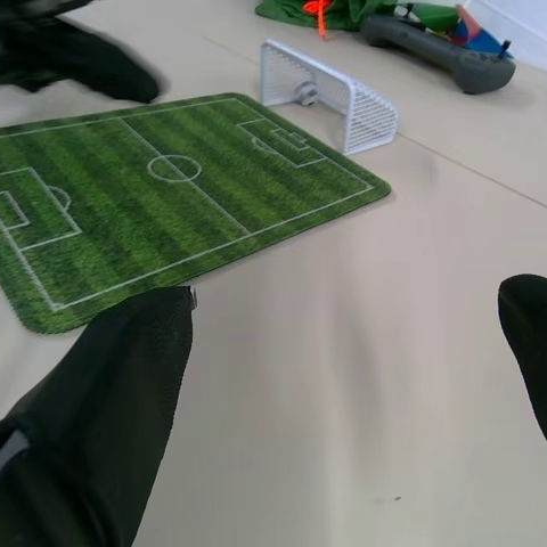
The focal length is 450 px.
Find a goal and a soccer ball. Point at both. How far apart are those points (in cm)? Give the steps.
Goal: pixel (335, 105), depth ≈ 40.2 cm
Soccer ball: pixel (305, 94), depth ≈ 40.9 cm
Gap across the image ≈ 3.0 cm
Depth gap = 40.9 - 40.2 = 0.7 cm
Distance = √(gap across the image² + depth gap²) = √(3.0² + 0.7²) = 3.1 cm
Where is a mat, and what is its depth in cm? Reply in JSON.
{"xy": [145, 194], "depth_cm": 26.5}
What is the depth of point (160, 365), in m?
0.08
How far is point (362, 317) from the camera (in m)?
0.22
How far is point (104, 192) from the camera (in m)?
0.26
